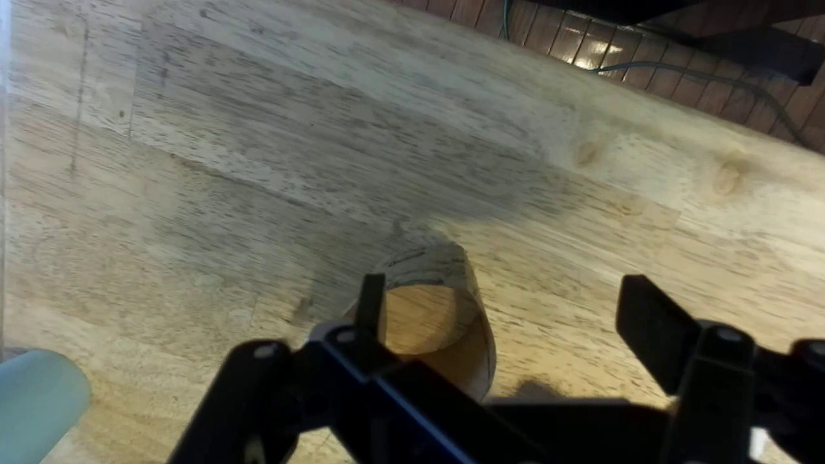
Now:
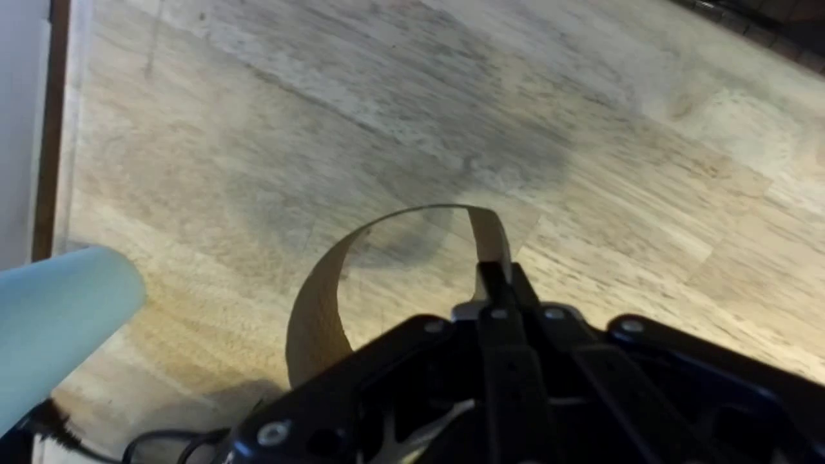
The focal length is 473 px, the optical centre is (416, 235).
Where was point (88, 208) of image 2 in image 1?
[22, 312]
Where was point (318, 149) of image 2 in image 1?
[251, 228]
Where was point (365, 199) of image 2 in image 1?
[303, 271]
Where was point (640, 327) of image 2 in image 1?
on the gripper
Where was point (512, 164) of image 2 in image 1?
[440, 222]
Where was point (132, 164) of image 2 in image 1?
[64, 262]
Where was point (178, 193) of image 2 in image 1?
[115, 286]
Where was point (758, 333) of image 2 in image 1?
hidden
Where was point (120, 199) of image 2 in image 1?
[55, 299]
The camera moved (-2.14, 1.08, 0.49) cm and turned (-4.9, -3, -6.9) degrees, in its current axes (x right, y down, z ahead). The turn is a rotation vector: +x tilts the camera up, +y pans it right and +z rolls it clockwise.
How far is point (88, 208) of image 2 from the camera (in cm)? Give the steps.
Match in image 1: (22, 312)
Lens distortion: small
With the camera's turn undone = (22, 312) rotated by (4.9, 3, 6.9) degrees = (61, 225)
Parallax in x = 61 - 88 = -27 px
Pixels from centre = 61 - 416 = -355 px
Depth = (focal length · move right - pixels from centre · move ahead) / parallax = (473 · (-2.14) - (-355) · 0.49) / (-27) = (-1012.22 - (-173.95)) / (-27) = -838.27 / (-27) = 31.0 cm
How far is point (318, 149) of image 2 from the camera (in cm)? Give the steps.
Match in image 1: (251, 228)
Lens distortion: small
With the camera's turn undone = (251, 228) rotated by (4.9, 3, 6.9) degrees = (282, 170)
Parallax in x = 282 - 318 = -36 px
Pixels from centre = 282 - 416 = -134 px
Depth = (focal length · move right - pixels from centre · move ahead) / parallax = (473 · (-2.14) - (-134) · 0.49) / (-36) = (-1012.22 - (-65.66)) / (-36) = -946.56 / (-36) = 26.3 cm
